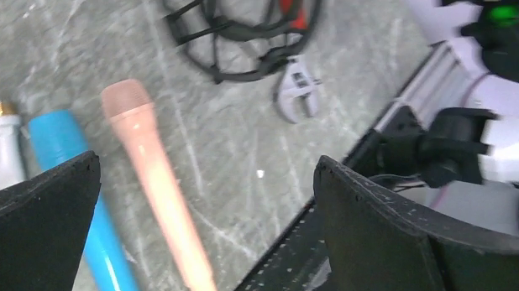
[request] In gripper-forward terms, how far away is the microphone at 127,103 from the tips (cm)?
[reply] 14.2 cm
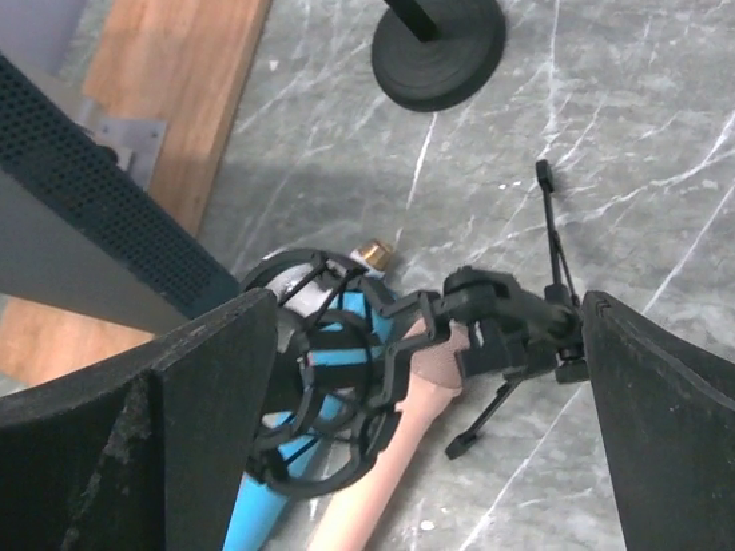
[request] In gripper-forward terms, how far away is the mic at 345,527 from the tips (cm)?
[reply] 0.6 cm
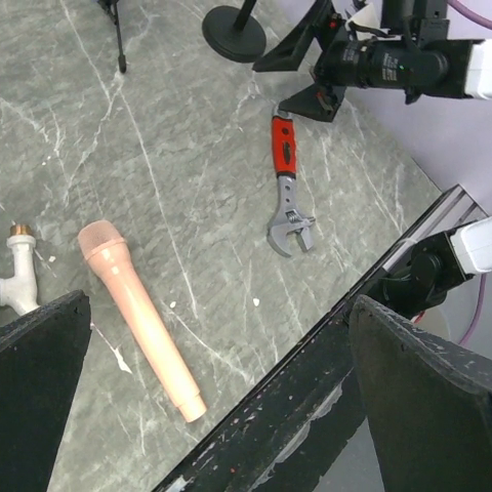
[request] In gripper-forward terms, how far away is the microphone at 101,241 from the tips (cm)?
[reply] 21.8 cm
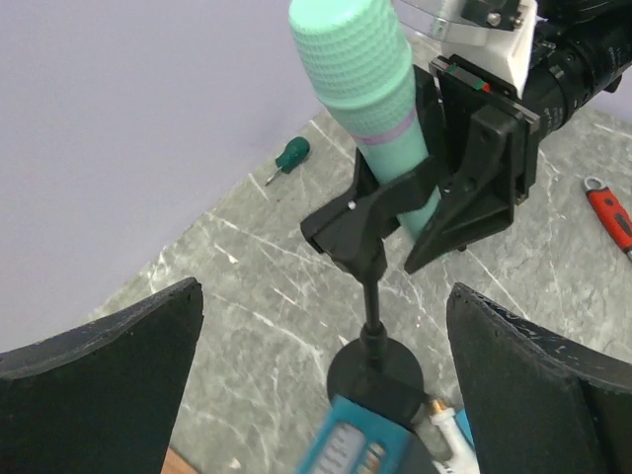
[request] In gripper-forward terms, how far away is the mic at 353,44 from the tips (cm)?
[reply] 7.8 cm
